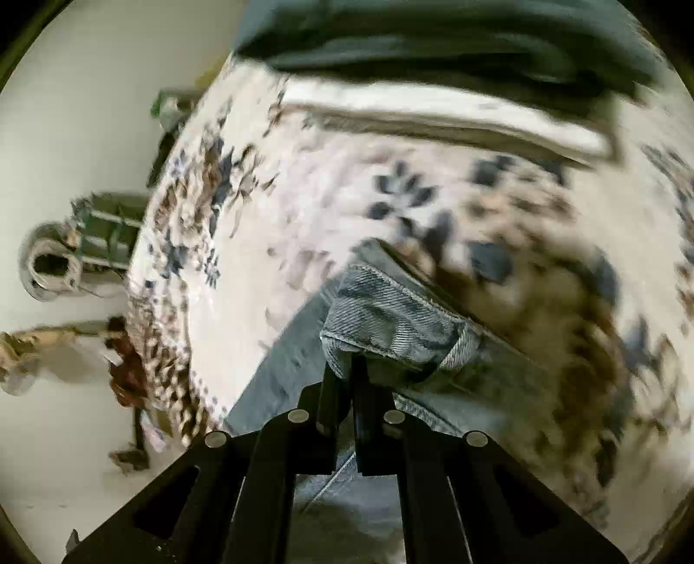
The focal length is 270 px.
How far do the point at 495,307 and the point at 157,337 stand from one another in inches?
24.47

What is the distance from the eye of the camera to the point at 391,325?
0.463ft

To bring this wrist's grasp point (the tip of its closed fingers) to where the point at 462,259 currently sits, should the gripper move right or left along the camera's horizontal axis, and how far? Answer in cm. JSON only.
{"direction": "right", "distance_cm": 9.8}

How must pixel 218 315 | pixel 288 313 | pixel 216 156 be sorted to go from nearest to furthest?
pixel 288 313
pixel 218 315
pixel 216 156

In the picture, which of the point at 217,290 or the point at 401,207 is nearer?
the point at 401,207

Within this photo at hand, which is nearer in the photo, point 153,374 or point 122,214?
point 153,374

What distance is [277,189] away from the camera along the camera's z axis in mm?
329

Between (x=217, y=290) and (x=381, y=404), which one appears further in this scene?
(x=217, y=290)

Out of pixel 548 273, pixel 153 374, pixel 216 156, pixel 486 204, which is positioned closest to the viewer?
pixel 548 273

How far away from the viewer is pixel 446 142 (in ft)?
0.715

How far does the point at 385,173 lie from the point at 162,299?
507 millimetres

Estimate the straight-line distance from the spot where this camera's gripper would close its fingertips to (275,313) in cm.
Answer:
20.1

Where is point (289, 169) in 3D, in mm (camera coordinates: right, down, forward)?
(-76, -167, 323)

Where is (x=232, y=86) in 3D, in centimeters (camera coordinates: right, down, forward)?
(-28.7, -52.4, 47.2)

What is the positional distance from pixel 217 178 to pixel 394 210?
1.155 feet

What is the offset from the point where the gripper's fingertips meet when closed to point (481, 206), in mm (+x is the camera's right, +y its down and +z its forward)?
(118, -114, 76)

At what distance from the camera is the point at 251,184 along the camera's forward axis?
357mm

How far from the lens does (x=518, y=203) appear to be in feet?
0.610

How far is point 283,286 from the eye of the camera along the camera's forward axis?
1.007 feet

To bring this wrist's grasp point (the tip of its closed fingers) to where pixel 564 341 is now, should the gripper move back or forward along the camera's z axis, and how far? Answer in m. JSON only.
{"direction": "forward", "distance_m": 0.030}

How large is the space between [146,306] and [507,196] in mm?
737

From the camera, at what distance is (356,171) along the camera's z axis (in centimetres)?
27.6

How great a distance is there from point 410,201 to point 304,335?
165 millimetres

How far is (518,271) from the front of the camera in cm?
18.5

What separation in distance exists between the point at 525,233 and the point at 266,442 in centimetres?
22.9

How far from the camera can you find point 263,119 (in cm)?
37.1

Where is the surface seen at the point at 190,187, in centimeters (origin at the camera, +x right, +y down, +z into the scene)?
(-33.5, -23.1, 46.8)
